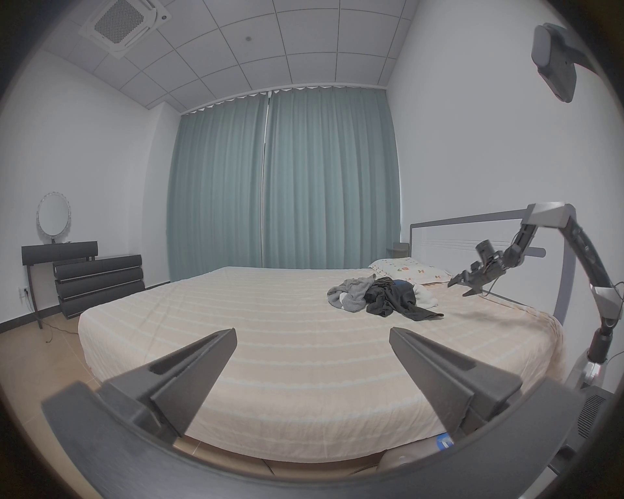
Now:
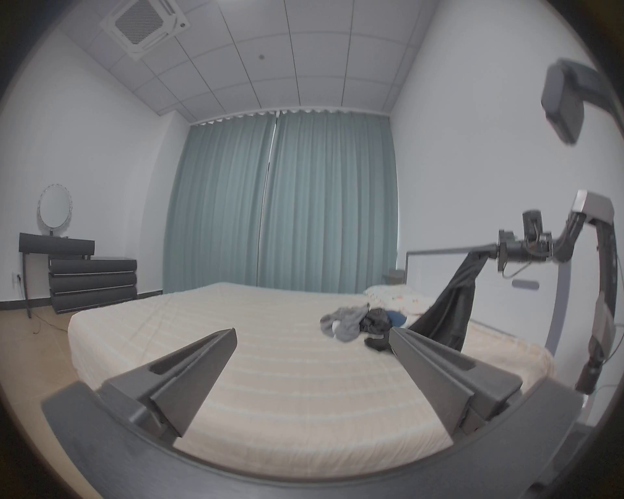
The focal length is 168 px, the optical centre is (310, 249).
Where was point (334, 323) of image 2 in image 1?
[342, 294]
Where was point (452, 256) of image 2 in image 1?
[455, 225]
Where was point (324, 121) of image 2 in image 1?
[318, 98]
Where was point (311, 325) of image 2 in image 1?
[319, 298]
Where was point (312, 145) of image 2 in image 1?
[307, 122]
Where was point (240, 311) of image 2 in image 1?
[247, 291]
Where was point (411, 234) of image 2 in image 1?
[414, 205]
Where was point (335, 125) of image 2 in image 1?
[330, 100]
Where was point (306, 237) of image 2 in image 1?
[308, 215]
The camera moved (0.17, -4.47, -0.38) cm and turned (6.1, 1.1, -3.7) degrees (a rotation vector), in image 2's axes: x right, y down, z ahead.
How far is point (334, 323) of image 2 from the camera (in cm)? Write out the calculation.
Match in image 1: (342, 294)
Lens distortion: small
With the camera's turn undone = (342, 294) rotated by (-6.1, -1.1, 3.7) degrees = (336, 316)
Shift in y = 316 - 323 = -7 px, too small to triangulate
Depth by eye ~ 75.9 cm
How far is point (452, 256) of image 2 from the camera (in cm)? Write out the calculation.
Match in image 1: (455, 225)
Lens distortion: too large to triangulate
Depth by eye ~ 94.9 cm
